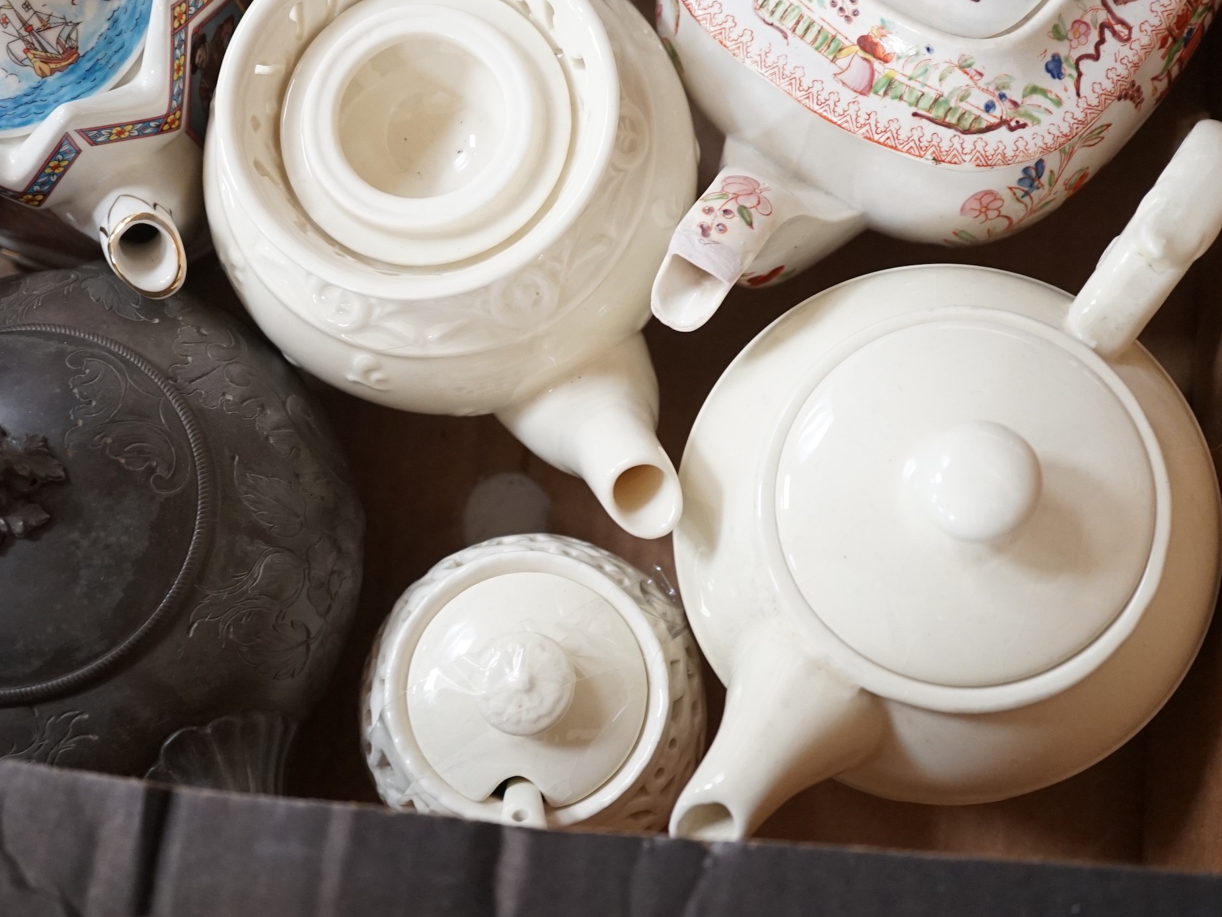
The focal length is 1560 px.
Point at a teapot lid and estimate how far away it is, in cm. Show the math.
Location: (969, 495)
Edge pixels: (770, 462), (1165, 533)
Size in the image = sqrt((1165 - 770)**2 + (533 - 462)**2) = 401 px
Physical size ~ 10.2 cm
Distance from the camera = focal length * physical size / size in the image = 1560 * 10.2 / 401 = 39.7 cm
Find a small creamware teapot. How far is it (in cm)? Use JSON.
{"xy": [952, 525], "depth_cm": 37.5}
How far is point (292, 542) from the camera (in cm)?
46.0
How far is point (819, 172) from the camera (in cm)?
44.9
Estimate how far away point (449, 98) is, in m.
0.476
